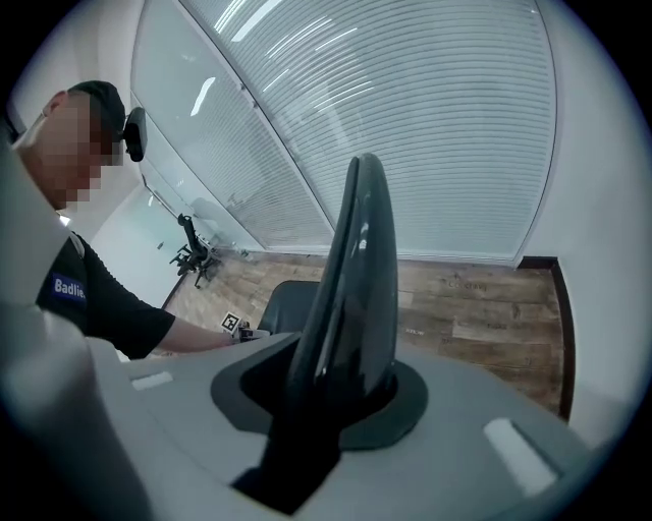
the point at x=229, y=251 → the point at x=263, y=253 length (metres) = 1.18
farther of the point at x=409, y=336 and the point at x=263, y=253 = point at x=263, y=253
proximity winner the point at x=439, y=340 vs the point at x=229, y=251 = point at x=439, y=340
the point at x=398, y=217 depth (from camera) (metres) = 0.75
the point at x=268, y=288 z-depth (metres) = 1.42
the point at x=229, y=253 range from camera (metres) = 2.49
